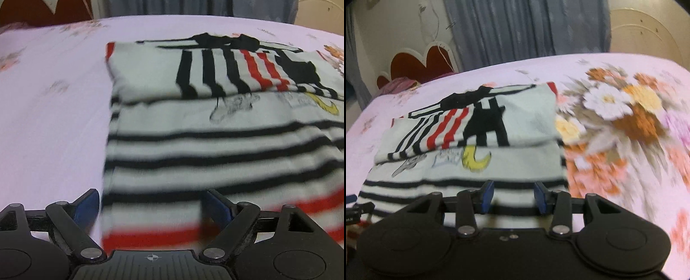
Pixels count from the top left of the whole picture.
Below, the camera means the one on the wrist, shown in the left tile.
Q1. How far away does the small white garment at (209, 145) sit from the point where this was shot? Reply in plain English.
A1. The distance between the lens and the small white garment at (209, 145) is 18.1 centimetres.

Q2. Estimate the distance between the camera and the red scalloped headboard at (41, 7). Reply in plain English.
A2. The estimated depth of the red scalloped headboard at (41, 7) from the camera is 120.5 centimetres.

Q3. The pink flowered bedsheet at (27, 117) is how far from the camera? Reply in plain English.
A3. Measured from the camera, the pink flowered bedsheet at (27, 117) is 20.7 centimetres away.

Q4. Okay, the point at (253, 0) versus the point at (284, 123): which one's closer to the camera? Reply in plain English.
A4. Between the point at (253, 0) and the point at (284, 123), the one more in the foreground is the point at (284, 123).

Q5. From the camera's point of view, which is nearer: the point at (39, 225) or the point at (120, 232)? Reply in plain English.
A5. Between the point at (39, 225) and the point at (120, 232), the one closer to the camera is the point at (39, 225).

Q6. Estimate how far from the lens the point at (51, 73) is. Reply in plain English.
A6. The point at (51, 73) sits 28.0 centimetres from the camera.

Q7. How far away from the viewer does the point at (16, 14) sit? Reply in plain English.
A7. The camera is separated from the point at (16, 14) by 117.1 centimetres.

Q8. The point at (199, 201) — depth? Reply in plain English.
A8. The distance between the camera and the point at (199, 201) comes out to 14.2 centimetres.

